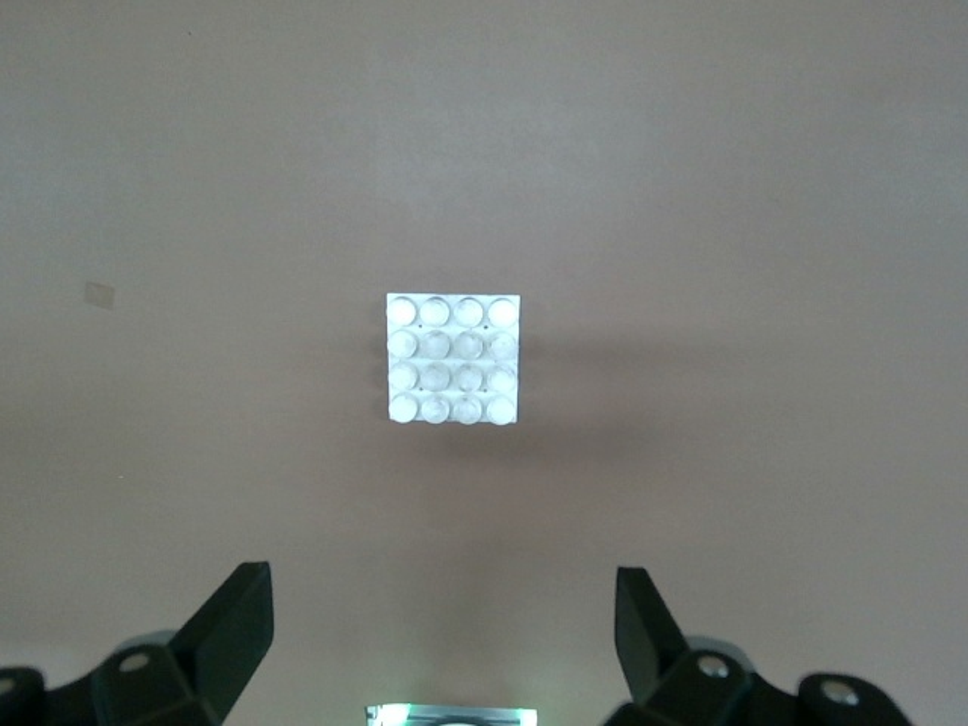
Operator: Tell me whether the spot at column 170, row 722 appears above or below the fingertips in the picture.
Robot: below
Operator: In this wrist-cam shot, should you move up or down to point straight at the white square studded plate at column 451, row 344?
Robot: up
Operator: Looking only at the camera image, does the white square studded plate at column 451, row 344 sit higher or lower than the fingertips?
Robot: higher
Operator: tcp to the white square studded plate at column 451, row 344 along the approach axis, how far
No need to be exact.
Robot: approx. 16 inches
